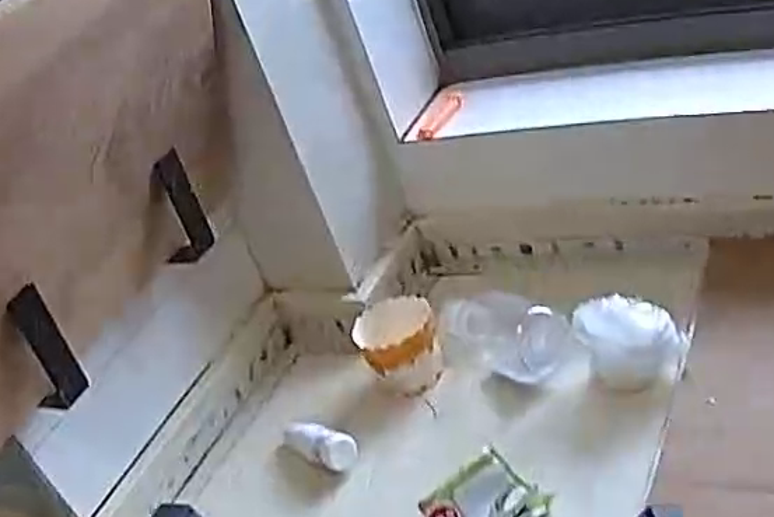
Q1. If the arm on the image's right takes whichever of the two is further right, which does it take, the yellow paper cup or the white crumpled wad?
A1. the white crumpled wad

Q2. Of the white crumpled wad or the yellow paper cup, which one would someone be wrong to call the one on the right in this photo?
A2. the yellow paper cup

